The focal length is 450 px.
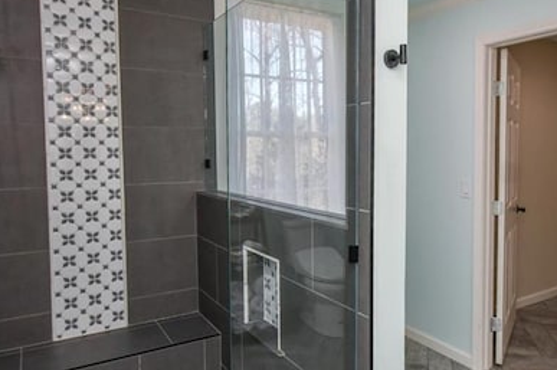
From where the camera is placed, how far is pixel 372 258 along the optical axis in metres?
1.27

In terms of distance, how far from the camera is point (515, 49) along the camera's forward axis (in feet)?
10.5

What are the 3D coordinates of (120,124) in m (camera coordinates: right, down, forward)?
(-0.83, -0.33, 2.52)

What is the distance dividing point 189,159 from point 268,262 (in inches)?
46.7

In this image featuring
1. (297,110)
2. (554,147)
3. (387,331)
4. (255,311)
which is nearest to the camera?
(387,331)

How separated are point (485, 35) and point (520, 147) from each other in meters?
1.36

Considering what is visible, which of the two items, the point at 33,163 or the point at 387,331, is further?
the point at 33,163

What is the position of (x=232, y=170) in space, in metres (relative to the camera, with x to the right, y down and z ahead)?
(-0.19, -0.07, 1.98)

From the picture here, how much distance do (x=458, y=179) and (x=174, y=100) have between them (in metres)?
1.77

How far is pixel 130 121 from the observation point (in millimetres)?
2534

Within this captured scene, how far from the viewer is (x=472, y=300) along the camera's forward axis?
2.66 meters

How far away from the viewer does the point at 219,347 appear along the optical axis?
2.47 m

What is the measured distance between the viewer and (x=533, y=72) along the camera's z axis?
11.3 feet

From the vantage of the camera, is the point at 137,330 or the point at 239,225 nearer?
the point at 239,225

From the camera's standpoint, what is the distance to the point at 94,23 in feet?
7.92

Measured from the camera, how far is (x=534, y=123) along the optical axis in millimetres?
3507

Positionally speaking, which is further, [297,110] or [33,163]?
[33,163]

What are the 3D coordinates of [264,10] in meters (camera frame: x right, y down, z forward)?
(-0.05, -0.66, 1.68)

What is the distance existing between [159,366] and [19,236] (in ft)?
3.02

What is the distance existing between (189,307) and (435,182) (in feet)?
5.62

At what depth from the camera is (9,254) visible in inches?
93.2

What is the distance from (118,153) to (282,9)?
4.49ft

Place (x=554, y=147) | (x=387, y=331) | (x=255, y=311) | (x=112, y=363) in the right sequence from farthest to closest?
(x=554, y=147) > (x=112, y=363) > (x=255, y=311) > (x=387, y=331)
